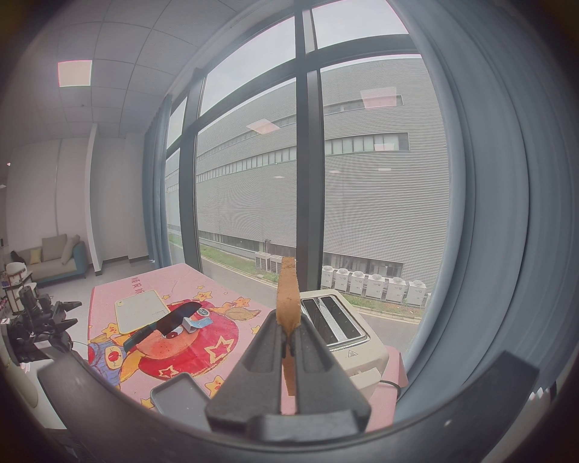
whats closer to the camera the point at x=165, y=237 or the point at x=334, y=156 point at x=334, y=156
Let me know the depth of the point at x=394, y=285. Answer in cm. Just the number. 63.2
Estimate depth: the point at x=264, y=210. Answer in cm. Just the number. 105.4
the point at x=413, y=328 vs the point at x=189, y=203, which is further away point at x=189, y=203
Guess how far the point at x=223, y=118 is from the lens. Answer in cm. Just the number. 118.3
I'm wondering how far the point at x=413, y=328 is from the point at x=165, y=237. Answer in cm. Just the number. 272.7
